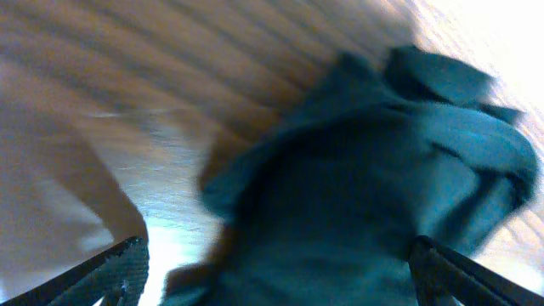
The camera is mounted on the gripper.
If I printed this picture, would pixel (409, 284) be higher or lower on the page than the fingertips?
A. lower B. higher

A

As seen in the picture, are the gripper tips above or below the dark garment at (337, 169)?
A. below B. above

A

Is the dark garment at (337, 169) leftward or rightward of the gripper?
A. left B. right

B

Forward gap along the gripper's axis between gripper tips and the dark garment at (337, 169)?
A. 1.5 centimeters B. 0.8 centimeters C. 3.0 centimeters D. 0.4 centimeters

C

